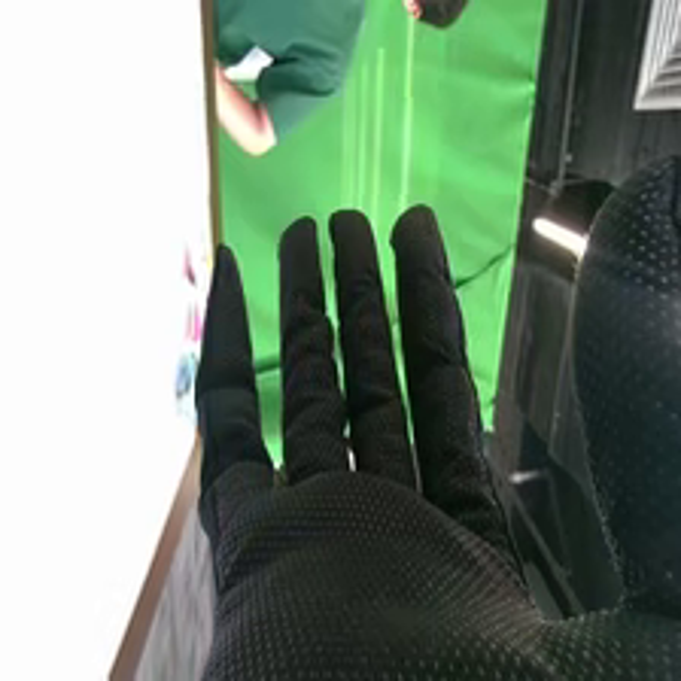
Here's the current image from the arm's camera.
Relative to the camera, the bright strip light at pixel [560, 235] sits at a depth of 192.6 centimeters.
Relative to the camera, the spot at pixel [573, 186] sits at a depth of 199.9 centimeters.
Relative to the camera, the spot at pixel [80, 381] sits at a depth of 19.7 centimeters.
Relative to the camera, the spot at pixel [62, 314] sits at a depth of 18.3 centimeters.
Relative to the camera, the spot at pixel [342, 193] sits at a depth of 133.2 centimeters.
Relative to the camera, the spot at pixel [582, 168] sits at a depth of 205.7 centimeters.
